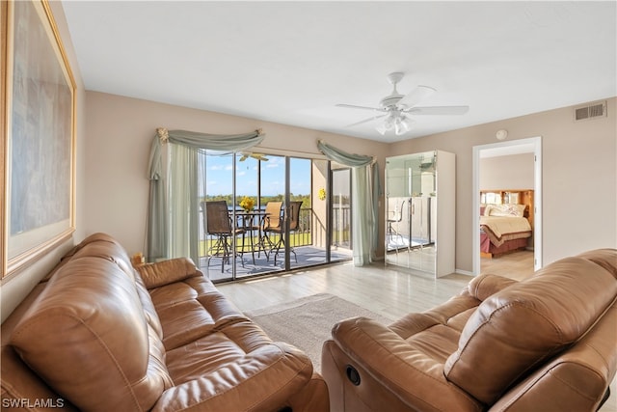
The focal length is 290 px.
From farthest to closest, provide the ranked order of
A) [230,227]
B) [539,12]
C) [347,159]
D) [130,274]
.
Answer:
[347,159], [230,227], [539,12], [130,274]

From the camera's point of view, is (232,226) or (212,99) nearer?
(212,99)

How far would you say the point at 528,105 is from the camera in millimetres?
3639

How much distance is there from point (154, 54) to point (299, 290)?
3009mm

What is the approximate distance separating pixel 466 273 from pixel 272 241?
3.45 metres

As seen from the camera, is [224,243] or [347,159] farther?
[347,159]

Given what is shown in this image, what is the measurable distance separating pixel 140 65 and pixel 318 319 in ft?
9.51

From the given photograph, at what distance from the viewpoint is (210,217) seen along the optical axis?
4.02 meters

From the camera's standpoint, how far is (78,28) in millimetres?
2033

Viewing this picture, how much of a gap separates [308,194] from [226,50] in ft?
13.0

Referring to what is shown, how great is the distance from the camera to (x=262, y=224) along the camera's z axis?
5375mm

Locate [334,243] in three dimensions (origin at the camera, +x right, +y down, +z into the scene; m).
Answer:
(0.56, 0.82, 6.29)

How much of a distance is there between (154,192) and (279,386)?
10.5 feet

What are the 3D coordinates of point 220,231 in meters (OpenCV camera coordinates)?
(-1.27, 0.36, 4.15)

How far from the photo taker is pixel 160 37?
213 centimetres

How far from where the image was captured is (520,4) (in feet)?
5.83

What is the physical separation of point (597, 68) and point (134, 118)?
15.6 feet

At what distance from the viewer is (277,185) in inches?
200

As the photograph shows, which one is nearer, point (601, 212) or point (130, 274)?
point (130, 274)

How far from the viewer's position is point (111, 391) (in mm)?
688

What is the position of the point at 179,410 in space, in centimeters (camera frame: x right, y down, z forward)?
(-37, 58, 82)

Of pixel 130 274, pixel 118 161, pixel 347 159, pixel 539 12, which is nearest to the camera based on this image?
pixel 130 274

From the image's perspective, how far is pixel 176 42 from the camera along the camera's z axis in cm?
221
